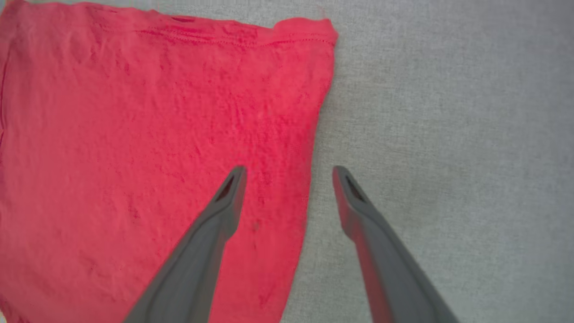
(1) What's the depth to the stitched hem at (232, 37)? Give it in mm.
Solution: About 183 millimeters.
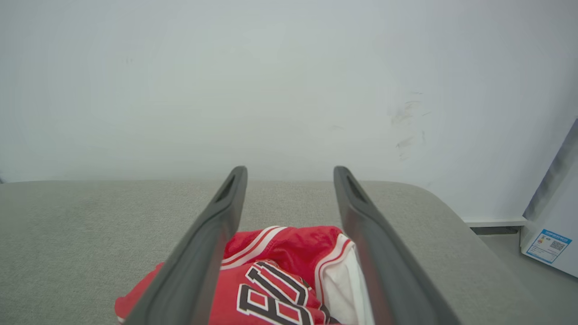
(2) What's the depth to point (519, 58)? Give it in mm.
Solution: About 536 millimeters.
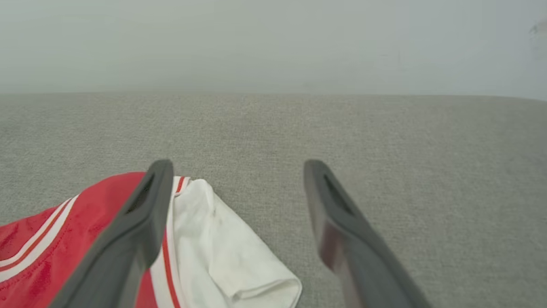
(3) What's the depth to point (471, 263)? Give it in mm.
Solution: About 237 millimeters.
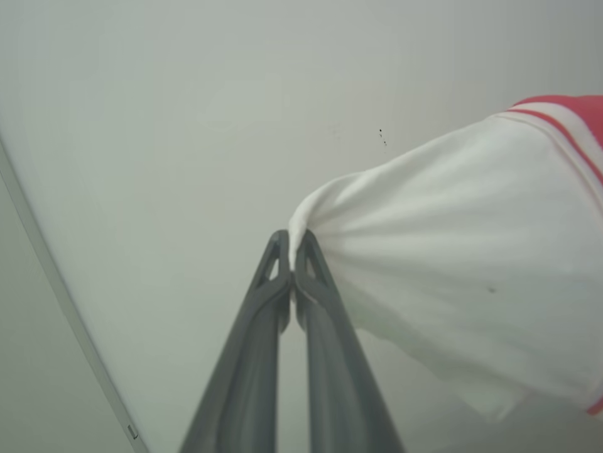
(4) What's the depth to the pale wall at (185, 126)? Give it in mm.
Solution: About 618 millimeters.
